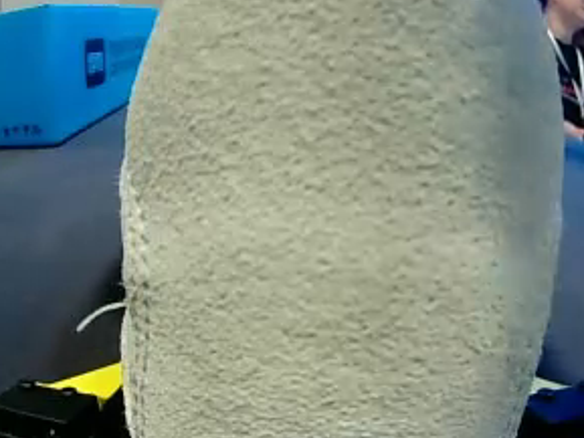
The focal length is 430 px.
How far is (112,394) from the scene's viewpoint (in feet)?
0.248

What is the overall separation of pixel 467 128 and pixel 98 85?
0.497 metres

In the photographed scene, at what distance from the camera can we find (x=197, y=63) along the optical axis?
0.160 ft

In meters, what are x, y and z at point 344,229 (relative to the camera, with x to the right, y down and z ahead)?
(0.006, 0.001, 0.047)

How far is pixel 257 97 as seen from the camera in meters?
0.047

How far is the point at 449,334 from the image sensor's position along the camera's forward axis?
49 millimetres

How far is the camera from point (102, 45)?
0.443m

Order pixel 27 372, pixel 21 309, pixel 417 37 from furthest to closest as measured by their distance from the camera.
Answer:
pixel 21 309, pixel 27 372, pixel 417 37

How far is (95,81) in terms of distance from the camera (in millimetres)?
443

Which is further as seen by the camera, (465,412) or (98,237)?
(98,237)

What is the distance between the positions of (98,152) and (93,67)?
14.1 centimetres

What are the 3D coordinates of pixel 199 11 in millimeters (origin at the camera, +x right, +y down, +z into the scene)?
(-12, -26, 48)

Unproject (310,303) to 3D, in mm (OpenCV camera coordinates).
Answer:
(2, 10, 48)

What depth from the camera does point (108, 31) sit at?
45.6 centimetres

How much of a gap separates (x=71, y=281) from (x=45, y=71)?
0.875ft

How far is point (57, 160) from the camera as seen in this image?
0.339 metres

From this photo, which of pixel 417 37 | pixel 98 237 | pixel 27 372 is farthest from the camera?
pixel 98 237

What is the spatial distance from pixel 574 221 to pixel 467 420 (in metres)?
0.277

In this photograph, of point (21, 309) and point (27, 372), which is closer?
point (27, 372)

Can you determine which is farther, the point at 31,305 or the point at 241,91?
the point at 31,305

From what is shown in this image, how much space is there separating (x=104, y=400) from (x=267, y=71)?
67 mm

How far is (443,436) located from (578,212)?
11.81 inches

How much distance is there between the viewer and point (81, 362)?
137 mm
